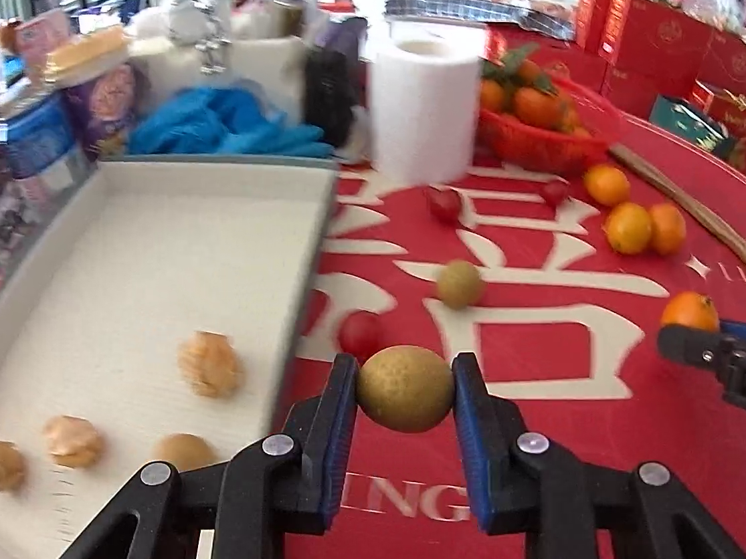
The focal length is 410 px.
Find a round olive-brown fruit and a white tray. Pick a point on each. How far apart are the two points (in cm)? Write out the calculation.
Round olive-brown fruit: at (407, 384), depth ≈ 10.3 cm
White tray: at (158, 251), depth ≈ 24.0 cm
Offset in the image plane ≈ 16.8 cm
Depth offset = 24.0 - 10.3 = 13.7 cm
Straight-line distance = √(offset in the image plane² + depth offset²) = √(16.8² + 13.7²) = 21.7 cm
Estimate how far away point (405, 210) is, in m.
0.287
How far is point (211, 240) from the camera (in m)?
0.250
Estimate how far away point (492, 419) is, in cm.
8.7
